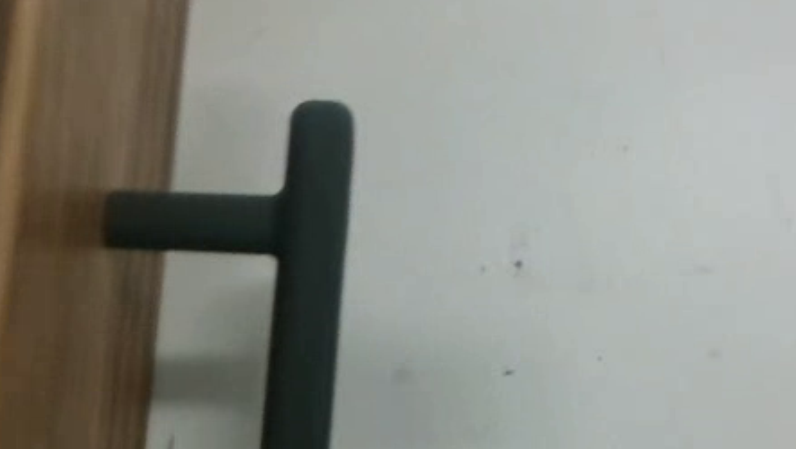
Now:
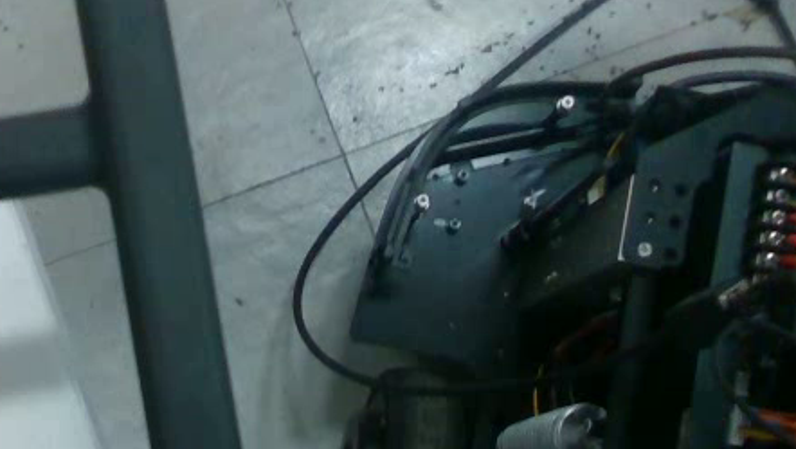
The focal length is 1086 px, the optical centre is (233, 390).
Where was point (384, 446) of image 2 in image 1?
out of view
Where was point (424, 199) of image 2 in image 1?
out of view
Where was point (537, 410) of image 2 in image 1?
out of view
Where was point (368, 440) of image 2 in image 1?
out of view
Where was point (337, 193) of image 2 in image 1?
out of view
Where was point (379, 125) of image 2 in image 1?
out of view
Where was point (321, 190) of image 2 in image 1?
out of view
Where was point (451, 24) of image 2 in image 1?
out of view
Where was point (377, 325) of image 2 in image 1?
out of view
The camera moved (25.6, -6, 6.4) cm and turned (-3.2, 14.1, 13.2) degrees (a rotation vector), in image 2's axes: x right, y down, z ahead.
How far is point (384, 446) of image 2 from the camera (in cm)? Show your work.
In image 1: out of view, so can't triangulate
Depth ≈ 69.5 cm
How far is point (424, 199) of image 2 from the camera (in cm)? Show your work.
In image 1: out of view, so can't triangulate
Depth ≈ 69.1 cm
